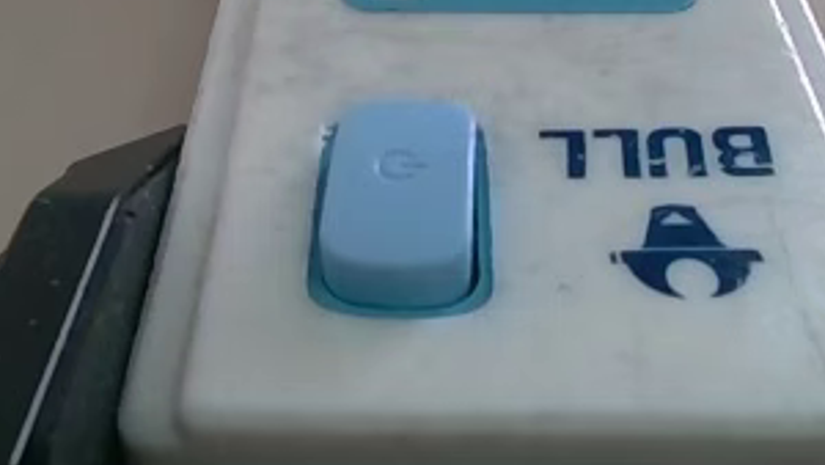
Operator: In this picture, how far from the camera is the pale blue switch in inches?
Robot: 3 inches
